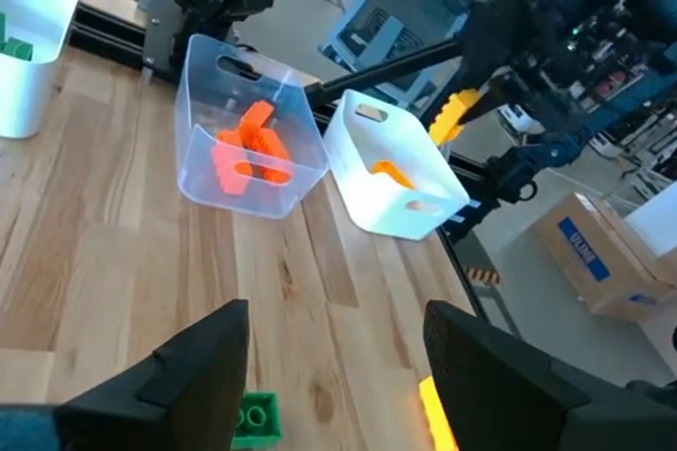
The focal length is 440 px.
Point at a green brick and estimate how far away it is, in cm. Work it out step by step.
Position in the image: (259, 426)
Edges: (256, 393), (256, 448)
Span in pixels = 448 - 393 = 55 px
Physical span ≈ 3.5 cm
Depth = focal length · physical span / span in pixels = 440 · 3.5 / 55 = 28.0 cm
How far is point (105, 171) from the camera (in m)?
0.396
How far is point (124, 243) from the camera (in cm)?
35.7
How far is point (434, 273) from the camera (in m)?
0.548
